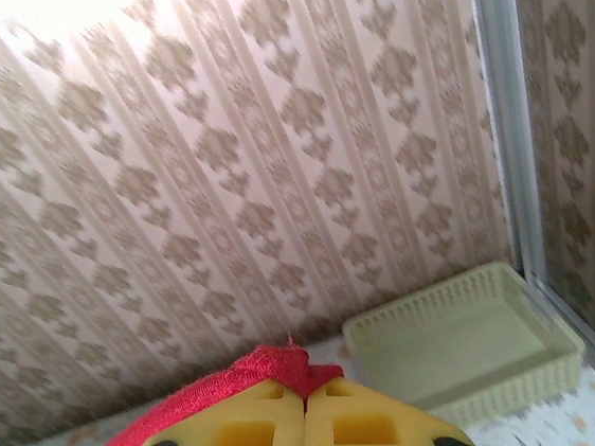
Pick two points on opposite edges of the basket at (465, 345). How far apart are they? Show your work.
Physical size: about 21.9 cm
Edge pixels: (440, 283), (494, 418)
Apparent size = sqrt((494 - 440)^2 + (418 - 283)^2) = 145 px
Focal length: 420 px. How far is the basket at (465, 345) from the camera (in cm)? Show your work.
Depth = focal length * physical size / apparent size = 420 * 21.9 / 145 = 63.4 cm
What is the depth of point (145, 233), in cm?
68.6
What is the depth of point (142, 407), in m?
0.873
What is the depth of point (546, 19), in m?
0.478
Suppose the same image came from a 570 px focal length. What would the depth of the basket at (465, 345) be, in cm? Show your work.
Depth = focal length * physical size / apparent size = 570 * 21.9 / 145 = 86.1 cm
